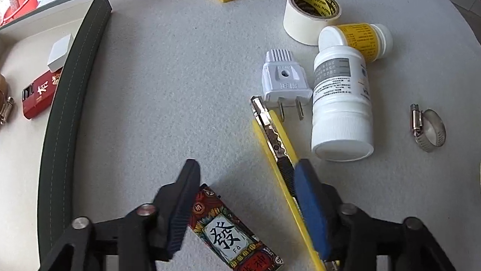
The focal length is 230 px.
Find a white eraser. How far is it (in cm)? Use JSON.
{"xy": [60, 48], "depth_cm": 15.7}
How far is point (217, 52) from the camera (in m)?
0.186
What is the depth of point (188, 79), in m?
0.171
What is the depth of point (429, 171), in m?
0.140
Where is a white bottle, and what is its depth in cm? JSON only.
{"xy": [343, 134], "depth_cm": 12.2}
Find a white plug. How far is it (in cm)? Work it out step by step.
Position in the image: (285, 79)
Opposite edges: (262, 85), (307, 83)
Apparent span = √((307 − 262)² + (85 − 83)²) = 45 px
Real span ≈ 3.1 cm
Distance from the camera = focal length × real span ÷ apparent span = 230 × 3.1 ÷ 45 = 15.8 cm
